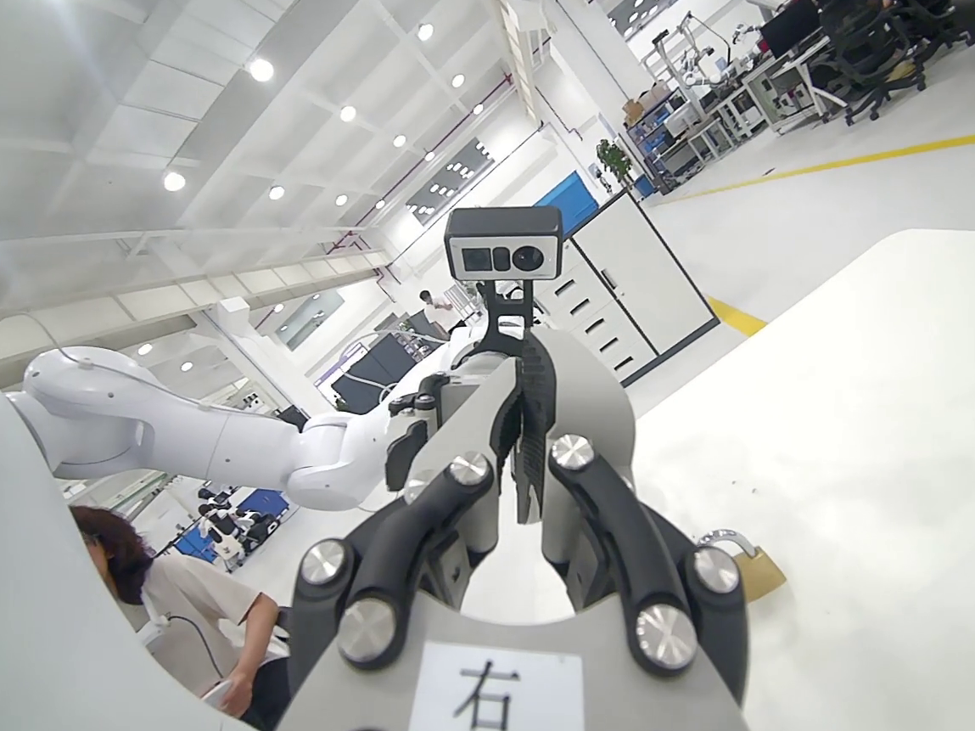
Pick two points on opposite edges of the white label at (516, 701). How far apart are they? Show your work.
Real span ≈ 2.2 cm
Opposite edges: (415, 692), (583, 708)
Span in pixels = √((583 - 415)² + (708 - 692)²) = 169 px
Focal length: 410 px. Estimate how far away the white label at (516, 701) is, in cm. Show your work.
Depth = focal length · real span / span in pixels = 410 · 2.2 / 169 = 5.3 cm
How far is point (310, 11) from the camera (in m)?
3.40
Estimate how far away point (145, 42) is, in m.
2.64
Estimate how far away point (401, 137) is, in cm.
604.4
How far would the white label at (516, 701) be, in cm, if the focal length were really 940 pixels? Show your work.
Depth = focal length · real span / span in pixels = 940 · 2.2 / 169 = 12.2 cm
